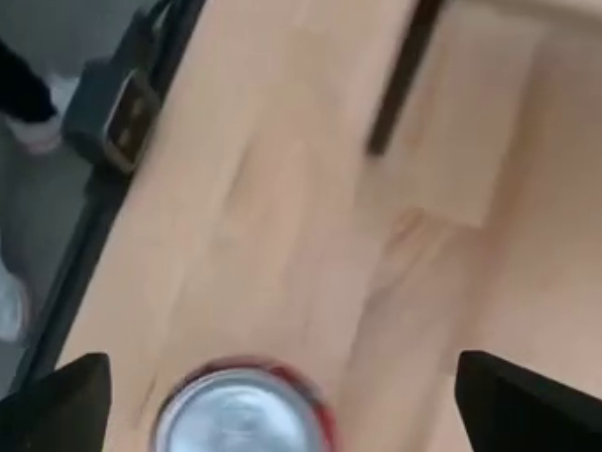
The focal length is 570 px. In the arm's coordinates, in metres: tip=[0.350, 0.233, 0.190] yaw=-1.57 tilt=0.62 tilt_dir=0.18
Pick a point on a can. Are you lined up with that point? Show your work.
Can: pixel (243, 437)
Going straight down, the gripper lands at: (299, 389)
Error right in the image ≈ -0.018 m
Error up in the image ≈ -0.015 m
Image right, in the arm's axes = (cos(yaw), sin(yaw)) = (cos(-1.57), sin(-1.57)) = (0.001, -1.000)
Image up, in the arm's axes = (-sin(yaw), cos(yaw)) = (1.000, 0.001)
Move = error right × image right + error up × image up = -0.018 × (0.001, -1.000) + (-0.015) × (1.000, 0.001) = (-0.015, 0.018) m
Goal = tip + move = (0.350, 0.233) + (-0.015, 0.018) = (0.335, 0.251) m
Distance to move = √((-0.015)² + 0.018²) = 0.023 m
Lined up (within 0.02 m)? 0.023 ≥ 0.02, so no
